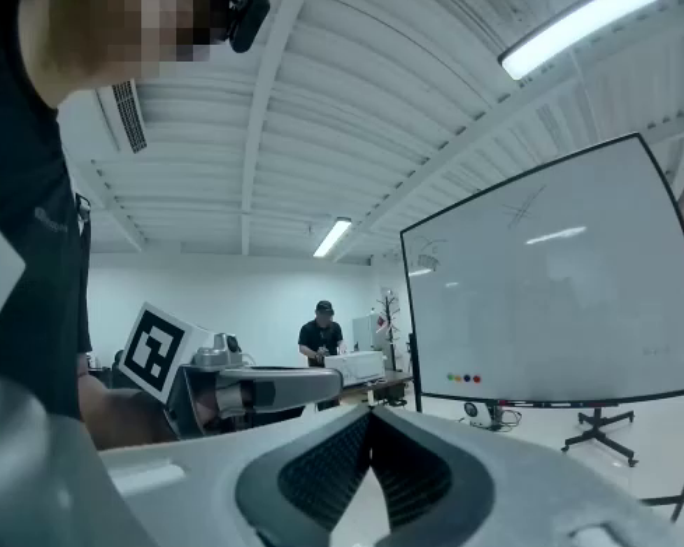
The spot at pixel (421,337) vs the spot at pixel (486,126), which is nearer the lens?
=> the spot at pixel (421,337)
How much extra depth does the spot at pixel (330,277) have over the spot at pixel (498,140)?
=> 2.65 metres
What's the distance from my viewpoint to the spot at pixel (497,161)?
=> 1.97 metres
